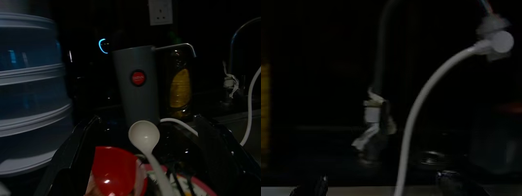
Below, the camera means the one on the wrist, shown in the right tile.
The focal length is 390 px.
<question>What's the distance from my viewpoint to the spot at pixel 494,21, in cm? Digits only.</question>
<answer>56.1</answer>
<question>Identify whichever of the spot at pixel 521,154 and the spot at pixel 269,138 lies farther from the camera.</question>
<answer>spot at pixel 521,154</answer>
<question>Range to the spot at pixel 440,155, in cm? Digits only.</question>
<answer>68.9</answer>
<question>How far into the scene is the spot at pixel 516,120, counting from the camera, in cm? Digits only.</question>
<answer>67.1</answer>
